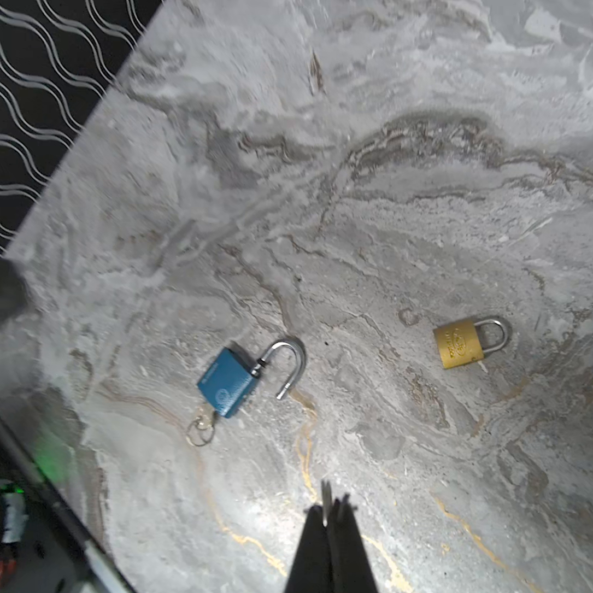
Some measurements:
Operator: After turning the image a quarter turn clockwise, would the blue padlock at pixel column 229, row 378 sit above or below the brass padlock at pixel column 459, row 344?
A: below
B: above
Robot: B
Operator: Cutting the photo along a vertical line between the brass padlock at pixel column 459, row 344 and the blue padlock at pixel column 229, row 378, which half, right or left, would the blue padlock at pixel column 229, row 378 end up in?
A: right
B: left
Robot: B
